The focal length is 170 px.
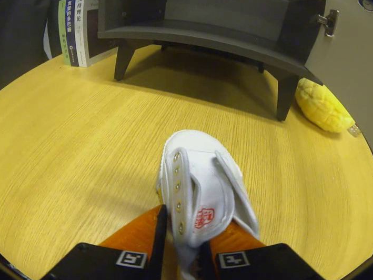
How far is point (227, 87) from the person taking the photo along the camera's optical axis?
1.077 ft

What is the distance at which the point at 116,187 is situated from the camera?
0.579 feet

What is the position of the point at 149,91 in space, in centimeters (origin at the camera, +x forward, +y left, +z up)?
(30.1, 6.8, 10.4)

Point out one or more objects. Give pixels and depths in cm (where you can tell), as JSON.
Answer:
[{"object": "shoe cabinet", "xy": [208, 13], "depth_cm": 34.4}, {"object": "wooden table", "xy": [55, 154], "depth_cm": 19.2}, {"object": "white shoe", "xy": [197, 192]}]

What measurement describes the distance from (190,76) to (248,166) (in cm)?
25.0

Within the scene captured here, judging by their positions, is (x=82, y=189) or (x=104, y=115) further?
(x=104, y=115)

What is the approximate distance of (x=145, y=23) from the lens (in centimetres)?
27.5

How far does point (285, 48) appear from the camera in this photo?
28.4cm

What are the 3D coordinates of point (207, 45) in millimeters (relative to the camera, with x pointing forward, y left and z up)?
(208, -29, 154)

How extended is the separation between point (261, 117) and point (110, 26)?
0.326 metres

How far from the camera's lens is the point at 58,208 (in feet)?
0.481

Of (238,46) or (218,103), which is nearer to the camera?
(238,46)

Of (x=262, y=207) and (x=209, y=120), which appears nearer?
(x=262, y=207)

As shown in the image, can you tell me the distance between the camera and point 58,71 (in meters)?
0.352

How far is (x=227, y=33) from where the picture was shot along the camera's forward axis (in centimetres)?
26.6

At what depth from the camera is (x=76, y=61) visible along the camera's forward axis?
1.154 ft

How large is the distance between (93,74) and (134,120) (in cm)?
22.5

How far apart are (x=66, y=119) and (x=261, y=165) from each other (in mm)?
311
